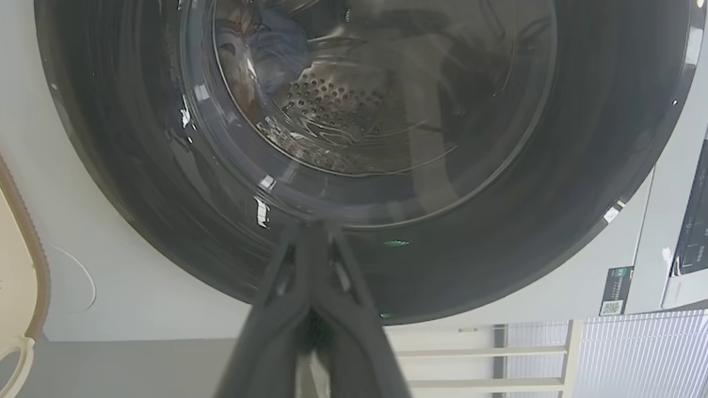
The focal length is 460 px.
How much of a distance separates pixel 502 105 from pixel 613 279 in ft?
0.75

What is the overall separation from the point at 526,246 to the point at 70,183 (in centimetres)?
43.4

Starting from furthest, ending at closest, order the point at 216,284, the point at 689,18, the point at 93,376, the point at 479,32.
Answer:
the point at 93,376, the point at 216,284, the point at 479,32, the point at 689,18

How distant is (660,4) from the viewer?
0.30 meters

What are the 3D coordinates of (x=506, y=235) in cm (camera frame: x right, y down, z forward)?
(13.3, 3.2, 40.8)

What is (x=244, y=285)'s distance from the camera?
1.429ft

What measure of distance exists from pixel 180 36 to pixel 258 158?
132 millimetres

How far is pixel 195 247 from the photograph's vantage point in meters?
0.42

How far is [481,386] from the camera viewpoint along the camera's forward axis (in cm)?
182.8

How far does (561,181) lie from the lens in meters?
0.38

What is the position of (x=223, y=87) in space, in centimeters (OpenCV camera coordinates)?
(-11.5, -9.9, 39.8)

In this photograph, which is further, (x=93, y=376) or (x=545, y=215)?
(x=93, y=376)

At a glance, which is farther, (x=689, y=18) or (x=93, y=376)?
(x=93, y=376)

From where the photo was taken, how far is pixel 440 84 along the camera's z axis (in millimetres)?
394

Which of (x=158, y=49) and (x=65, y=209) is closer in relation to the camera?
(x=158, y=49)

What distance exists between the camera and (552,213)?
1.287 feet

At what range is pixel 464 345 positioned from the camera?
176.9 centimetres

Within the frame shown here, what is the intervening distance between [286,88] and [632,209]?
0.33 meters

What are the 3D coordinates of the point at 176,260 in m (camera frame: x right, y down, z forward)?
(-0.170, 0.059, 0.432)

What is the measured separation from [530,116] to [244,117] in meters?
0.25

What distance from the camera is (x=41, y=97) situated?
38.5 centimetres

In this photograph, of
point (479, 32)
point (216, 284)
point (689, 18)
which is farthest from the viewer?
point (216, 284)

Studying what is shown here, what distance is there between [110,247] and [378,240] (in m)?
0.29
